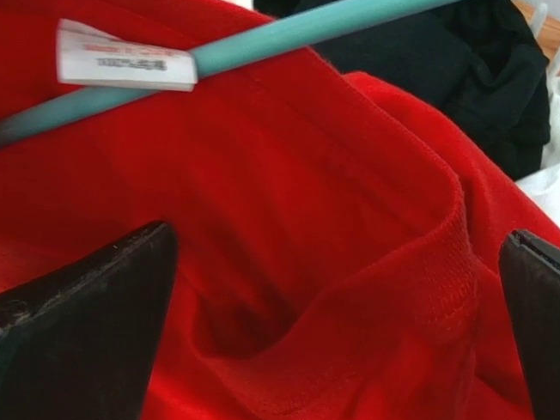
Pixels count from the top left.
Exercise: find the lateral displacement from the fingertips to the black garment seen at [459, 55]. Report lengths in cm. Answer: About 5.4 cm right, I think.
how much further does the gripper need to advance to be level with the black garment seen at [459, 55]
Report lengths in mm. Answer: 118 mm more.
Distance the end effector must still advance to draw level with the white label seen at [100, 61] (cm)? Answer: Something like 0.8 cm.
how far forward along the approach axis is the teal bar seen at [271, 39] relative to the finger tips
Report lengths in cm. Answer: It's 1.1 cm.
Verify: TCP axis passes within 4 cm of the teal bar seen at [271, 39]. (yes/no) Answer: no
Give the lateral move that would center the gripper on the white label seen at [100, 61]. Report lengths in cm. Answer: For the white label seen at [100, 61]: 4.8 cm left.
